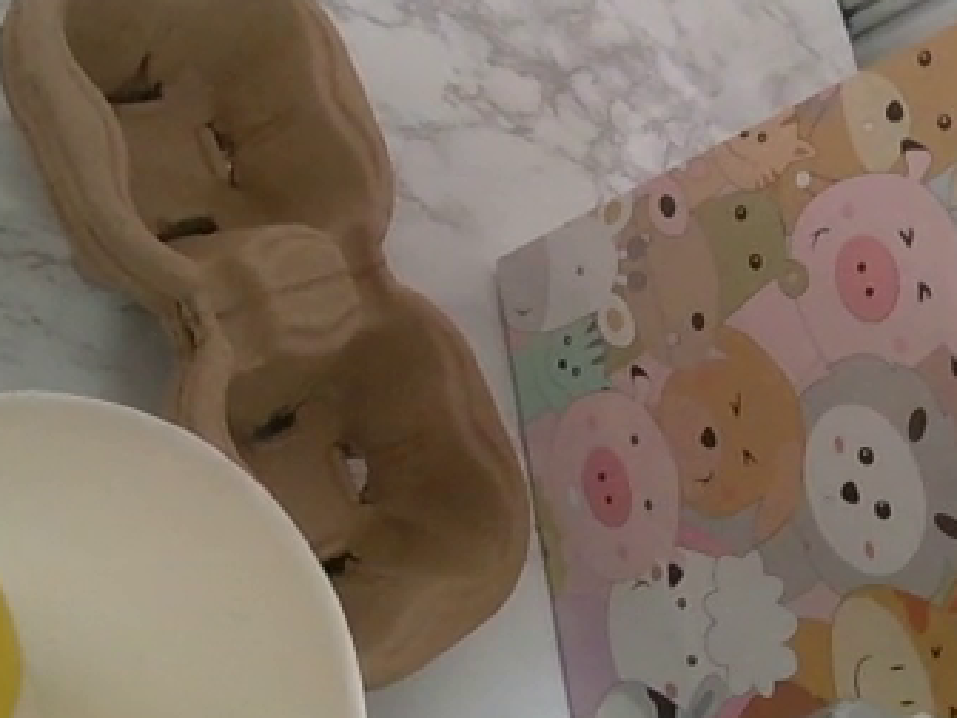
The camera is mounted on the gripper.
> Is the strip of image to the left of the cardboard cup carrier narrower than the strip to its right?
yes
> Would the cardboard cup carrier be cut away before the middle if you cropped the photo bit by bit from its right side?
no
